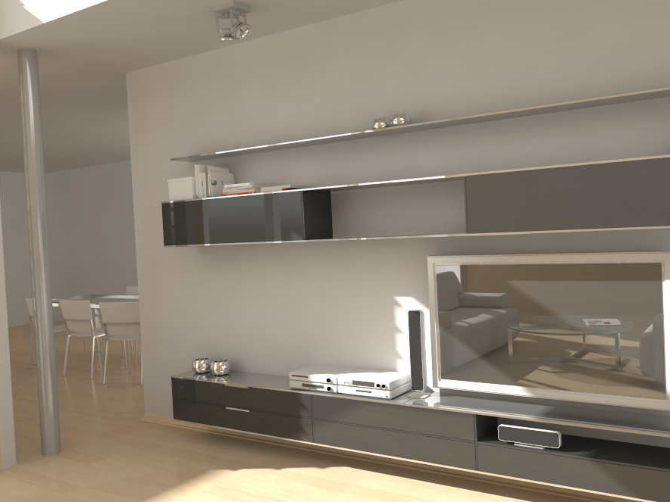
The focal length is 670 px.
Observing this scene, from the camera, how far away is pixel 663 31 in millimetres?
3108

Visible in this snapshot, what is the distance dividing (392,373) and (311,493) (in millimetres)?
805

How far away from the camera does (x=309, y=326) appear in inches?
170

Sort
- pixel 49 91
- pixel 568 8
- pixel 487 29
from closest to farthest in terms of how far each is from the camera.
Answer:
1. pixel 568 8
2. pixel 487 29
3. pixel 49 91

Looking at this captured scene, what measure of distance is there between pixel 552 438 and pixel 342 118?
215 cm

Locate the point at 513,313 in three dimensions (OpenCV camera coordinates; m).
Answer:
(0.92, 0.32, 3.48)

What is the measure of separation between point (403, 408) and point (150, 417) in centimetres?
243

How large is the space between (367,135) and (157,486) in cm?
235

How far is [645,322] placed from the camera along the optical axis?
123 inches

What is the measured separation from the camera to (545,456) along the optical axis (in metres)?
3.21

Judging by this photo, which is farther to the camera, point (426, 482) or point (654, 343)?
point (426, 482)

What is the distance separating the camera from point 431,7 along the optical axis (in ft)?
12.2

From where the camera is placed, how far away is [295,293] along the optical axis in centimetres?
436

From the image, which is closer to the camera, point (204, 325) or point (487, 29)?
point (487, 29)

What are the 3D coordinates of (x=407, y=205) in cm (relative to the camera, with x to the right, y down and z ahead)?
(42, -26, 388)

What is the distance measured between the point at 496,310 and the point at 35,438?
11.4ft

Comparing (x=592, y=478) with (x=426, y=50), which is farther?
(x=426, y=50)

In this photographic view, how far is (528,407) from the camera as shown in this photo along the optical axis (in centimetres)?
343

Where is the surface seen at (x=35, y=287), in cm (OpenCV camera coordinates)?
(-198, 24, 442)

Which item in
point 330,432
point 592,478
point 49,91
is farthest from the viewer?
point 49,91

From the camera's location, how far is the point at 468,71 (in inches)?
143

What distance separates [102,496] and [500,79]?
10.3 feet

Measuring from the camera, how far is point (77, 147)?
9.06 m
